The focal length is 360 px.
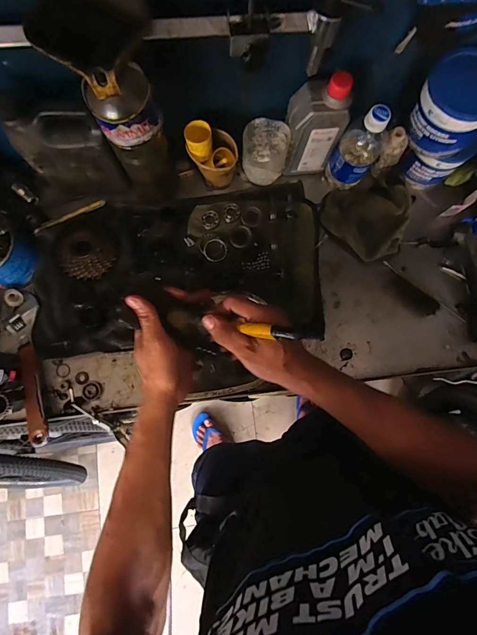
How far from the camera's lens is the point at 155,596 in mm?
359

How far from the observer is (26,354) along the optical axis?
556 millimetres

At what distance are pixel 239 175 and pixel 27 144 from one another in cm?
32.2

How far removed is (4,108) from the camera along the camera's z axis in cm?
43.3

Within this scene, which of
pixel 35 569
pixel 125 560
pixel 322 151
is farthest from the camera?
pixel 35 569

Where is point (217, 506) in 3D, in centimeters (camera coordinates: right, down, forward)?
(-2.9, 27.1, 51.5)

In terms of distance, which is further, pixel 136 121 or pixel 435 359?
pixel 435 359

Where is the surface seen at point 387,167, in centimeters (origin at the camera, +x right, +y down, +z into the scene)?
(24.6, -24.8, 59.4)

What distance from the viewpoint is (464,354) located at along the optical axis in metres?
0.59

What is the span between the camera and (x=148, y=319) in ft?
1.33

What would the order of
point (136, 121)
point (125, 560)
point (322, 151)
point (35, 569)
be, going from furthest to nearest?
point (35, 569) > point (322, 151) > point (136, 121) > point (125, 560)

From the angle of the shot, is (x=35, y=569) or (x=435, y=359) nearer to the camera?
(x=435, y=359)

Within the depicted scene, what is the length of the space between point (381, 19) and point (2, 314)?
666 millimetres

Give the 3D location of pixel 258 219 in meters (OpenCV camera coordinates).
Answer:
(0.034, -0.165, 0.604)

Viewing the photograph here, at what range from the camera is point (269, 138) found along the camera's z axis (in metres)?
0.59

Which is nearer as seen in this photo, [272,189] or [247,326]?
[247,326]

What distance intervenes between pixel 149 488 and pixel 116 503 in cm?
3.5

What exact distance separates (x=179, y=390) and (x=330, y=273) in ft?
1.09

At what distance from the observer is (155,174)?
547 millimetres

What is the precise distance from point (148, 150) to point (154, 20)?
0.14 meters

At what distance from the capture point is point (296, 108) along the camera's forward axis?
0.51 metres

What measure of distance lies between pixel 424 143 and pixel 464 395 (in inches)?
32.91

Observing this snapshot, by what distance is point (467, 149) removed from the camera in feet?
1.82
